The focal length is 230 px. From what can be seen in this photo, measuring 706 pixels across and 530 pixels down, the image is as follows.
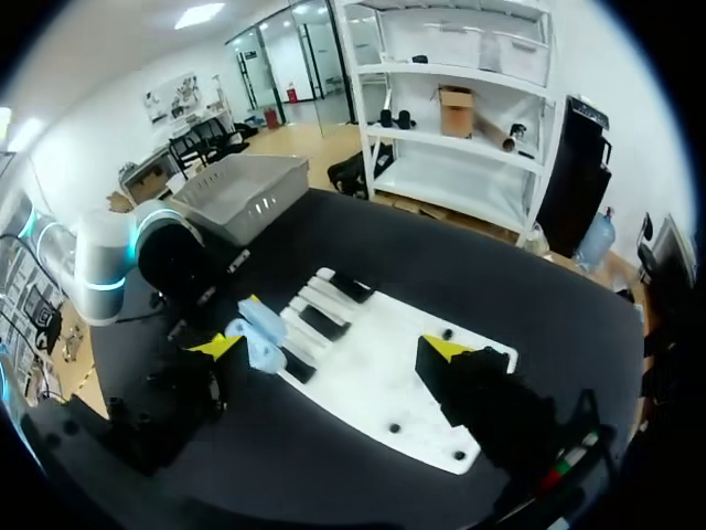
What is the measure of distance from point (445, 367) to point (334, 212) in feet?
1.279

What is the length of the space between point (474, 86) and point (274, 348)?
68.23 inches

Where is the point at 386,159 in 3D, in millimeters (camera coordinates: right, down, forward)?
(380, -793, 1746)

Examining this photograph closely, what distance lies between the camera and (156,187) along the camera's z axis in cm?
253.0

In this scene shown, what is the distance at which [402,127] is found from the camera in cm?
121.7

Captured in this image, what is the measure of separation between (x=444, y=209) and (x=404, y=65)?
0.971 m

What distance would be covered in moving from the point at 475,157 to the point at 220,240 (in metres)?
1.804

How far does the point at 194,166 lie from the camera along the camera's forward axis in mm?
2324

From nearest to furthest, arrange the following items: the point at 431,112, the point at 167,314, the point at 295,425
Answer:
the point at 295,425 → the point at 167,314 → the point at 431,112

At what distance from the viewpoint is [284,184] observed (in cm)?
44.1

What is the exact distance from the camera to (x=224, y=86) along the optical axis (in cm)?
295.2

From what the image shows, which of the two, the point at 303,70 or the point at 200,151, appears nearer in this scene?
the point at 200,151

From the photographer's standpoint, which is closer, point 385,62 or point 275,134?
point 385,62

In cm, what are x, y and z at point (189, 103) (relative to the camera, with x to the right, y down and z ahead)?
(-270.0, -277.7, 284.1)

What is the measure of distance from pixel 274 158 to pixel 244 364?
0.534 meters

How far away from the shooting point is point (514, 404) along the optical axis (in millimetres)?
42

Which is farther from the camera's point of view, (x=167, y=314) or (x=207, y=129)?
(x=207, y=129)

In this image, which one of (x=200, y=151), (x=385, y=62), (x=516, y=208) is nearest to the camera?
(x=385, y=62)

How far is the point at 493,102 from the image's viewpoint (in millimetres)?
1015

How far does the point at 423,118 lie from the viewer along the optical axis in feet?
4.428

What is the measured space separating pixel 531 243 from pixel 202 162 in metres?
3.210

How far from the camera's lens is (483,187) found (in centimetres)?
140.1

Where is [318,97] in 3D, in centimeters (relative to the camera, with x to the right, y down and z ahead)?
(-28.5, -214.5, 259.1)
